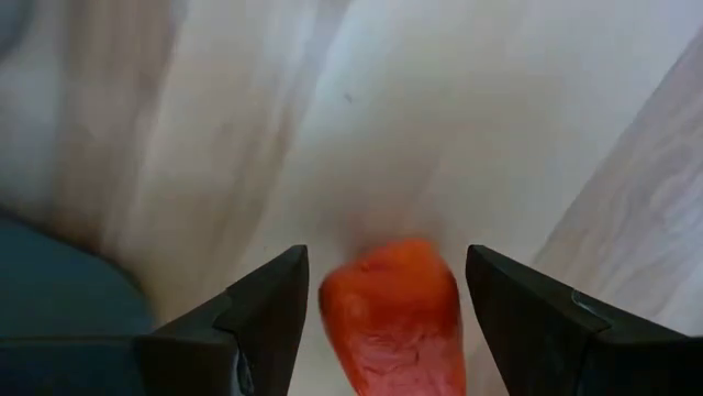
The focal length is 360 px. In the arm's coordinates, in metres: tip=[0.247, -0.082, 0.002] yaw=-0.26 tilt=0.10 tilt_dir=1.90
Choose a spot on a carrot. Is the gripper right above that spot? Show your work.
Carrot: pixel (389, 295)
Going straight down, the gripper lands at: (387, 263)
Gap right in the image ≈ 0.000 m
Gap up in the image ≈ -0.003 m
Image right, in the arm's axes = (cos(yaw), sin(yaw)) = (cos(-0.26), sin(-0.26)) = (0.966, -0.257)
Image up, in the arm's axes = (-sin(yaw), cos(yaw)) = (0.257, 0.966)
Move = gap right * image right + gap up * image up = 0.000 * (0.966, -0.257) + (-0.003) * (0.257, 0.966) = (-0.001, -0.003) m
Goal = tip + move = (0.247, -0.082) + (-0.001, -0.003) = (0.246, -0.085) m
Distance to move = sqrt((-0.001)^2 + (-0.003)^2) = 0.003 m
Lined up (within 0.02 m)? 0.003 < 0.02, so yes
